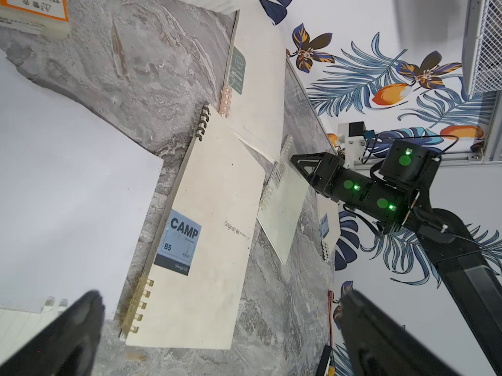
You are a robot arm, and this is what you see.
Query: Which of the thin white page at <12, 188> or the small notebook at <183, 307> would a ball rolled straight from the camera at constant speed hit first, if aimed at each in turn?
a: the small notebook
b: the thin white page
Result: b
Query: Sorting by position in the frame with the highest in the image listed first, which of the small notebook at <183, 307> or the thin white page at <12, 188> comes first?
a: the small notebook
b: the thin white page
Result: b
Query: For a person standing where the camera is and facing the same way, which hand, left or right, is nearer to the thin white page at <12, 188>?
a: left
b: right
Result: a
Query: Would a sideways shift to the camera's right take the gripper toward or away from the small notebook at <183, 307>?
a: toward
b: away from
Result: b
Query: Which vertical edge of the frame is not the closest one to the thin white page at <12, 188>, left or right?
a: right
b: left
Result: a
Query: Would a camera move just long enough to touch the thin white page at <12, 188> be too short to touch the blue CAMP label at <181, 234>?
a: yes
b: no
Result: a
